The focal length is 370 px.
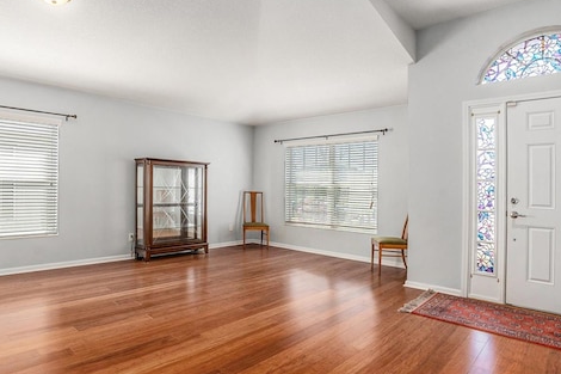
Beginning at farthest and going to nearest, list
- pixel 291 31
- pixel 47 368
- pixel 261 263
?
pixel 261 263 > pixel 291 31 > pixel 47 368

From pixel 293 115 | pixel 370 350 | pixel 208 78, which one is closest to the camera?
pixel 370 350

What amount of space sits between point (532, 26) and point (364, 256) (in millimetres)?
3755

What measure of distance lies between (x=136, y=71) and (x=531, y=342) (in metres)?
4.63

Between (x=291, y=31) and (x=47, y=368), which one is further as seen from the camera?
(x=291, y=31)

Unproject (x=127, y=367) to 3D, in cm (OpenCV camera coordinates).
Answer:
(-97, 113, 222)

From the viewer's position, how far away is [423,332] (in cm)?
300

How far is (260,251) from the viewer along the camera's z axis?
6671 mm

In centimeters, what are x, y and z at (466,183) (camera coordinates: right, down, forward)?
(190, -4, 397)

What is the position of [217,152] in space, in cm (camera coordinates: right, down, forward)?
(-125, -68, 707)

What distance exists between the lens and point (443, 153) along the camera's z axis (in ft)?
13.5

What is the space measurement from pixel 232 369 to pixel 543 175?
3.26 m

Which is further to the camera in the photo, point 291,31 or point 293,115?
point 293,115

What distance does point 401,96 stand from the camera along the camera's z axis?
554 centimetres

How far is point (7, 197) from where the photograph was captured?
4.41 m

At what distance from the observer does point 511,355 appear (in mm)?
2659

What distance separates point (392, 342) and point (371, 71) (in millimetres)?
3099

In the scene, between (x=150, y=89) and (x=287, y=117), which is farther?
(x=287, y=117)

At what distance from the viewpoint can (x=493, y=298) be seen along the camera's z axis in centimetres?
382

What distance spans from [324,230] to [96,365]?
4.87 meters

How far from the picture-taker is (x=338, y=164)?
663cm

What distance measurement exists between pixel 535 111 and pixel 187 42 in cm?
339

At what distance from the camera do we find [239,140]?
755 cm
